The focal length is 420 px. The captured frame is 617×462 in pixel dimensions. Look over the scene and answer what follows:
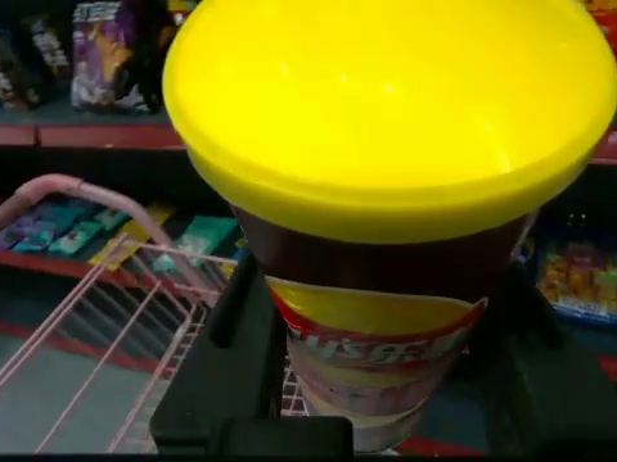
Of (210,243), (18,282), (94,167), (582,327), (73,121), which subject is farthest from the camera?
(18,282)

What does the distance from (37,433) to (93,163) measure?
0.921 meters

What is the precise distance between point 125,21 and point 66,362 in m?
1.386

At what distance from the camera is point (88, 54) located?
0.803 m

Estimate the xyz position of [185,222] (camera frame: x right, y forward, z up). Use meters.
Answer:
(-0.342, 1.207, 0.023)

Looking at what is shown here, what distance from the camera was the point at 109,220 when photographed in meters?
1.250

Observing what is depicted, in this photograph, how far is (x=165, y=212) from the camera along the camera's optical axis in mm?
1243

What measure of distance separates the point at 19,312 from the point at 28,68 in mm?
1301

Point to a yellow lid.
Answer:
(387, 128)

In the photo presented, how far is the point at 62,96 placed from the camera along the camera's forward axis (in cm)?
99.0

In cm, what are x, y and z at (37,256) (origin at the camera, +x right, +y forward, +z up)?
(-76.6, 124.0, -7.2)

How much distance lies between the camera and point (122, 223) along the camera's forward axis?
1240mm

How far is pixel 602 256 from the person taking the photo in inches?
29.69

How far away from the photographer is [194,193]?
1.237m

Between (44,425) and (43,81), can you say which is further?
(44,425)

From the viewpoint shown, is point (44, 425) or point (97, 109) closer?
point (97, 109)

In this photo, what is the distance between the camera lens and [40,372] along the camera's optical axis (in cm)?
165.1

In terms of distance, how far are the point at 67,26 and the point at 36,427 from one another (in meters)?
1.288
